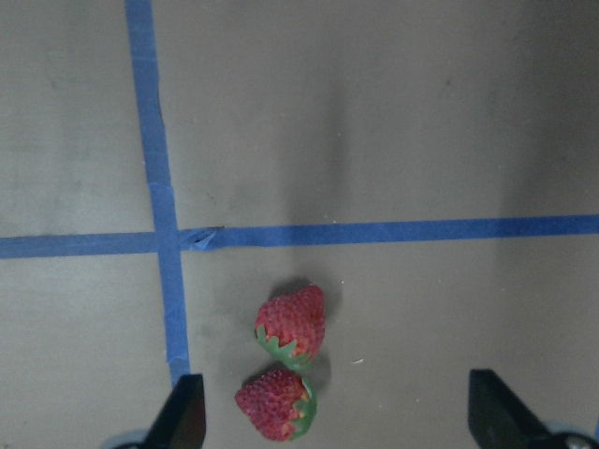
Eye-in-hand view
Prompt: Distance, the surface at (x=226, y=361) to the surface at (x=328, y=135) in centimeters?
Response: About 12.2 centimetres.

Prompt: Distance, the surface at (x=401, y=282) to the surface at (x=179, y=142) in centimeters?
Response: About 12.1 centimetres.

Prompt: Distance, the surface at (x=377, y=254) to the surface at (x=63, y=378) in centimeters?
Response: About 16.5 centimetres.

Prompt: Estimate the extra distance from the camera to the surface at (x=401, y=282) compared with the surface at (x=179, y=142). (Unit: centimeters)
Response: About 2.8 centimetres.

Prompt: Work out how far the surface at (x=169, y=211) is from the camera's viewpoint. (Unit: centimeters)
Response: About 19.1 centimetres.

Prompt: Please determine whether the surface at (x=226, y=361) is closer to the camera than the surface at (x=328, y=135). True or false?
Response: False.

